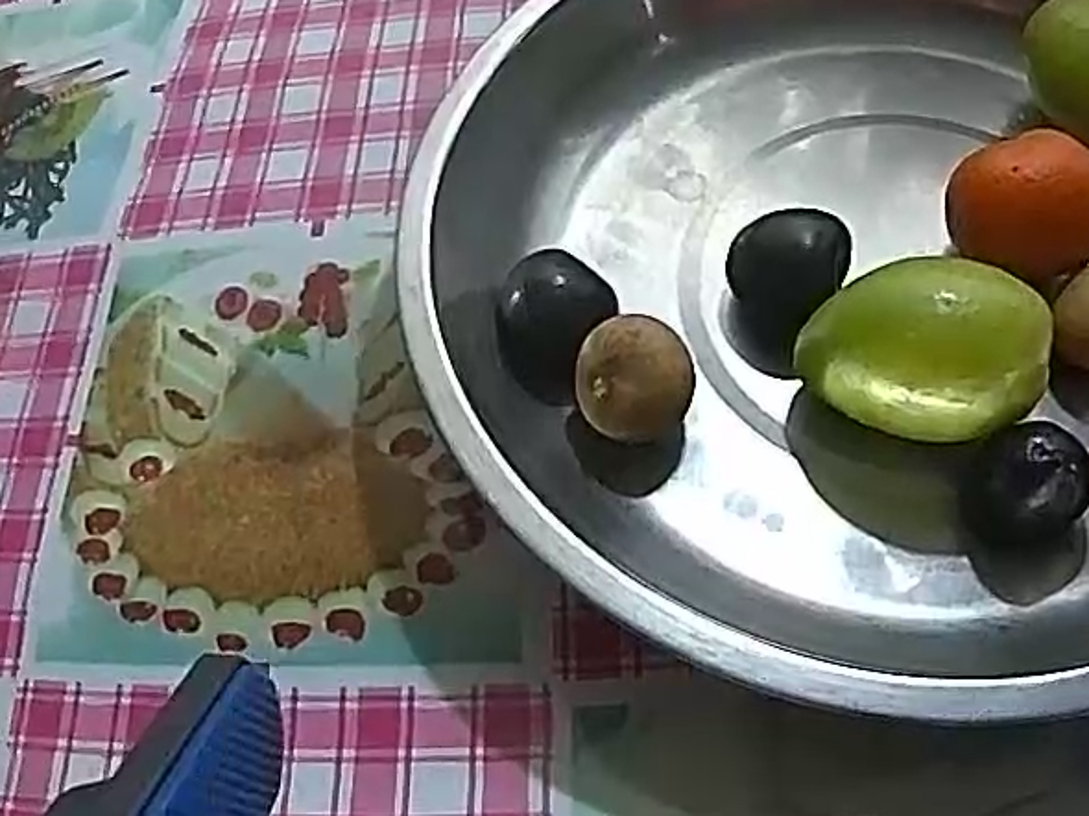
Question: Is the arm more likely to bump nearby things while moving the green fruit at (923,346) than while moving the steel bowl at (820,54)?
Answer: no

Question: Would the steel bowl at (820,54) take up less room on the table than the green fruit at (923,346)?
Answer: no

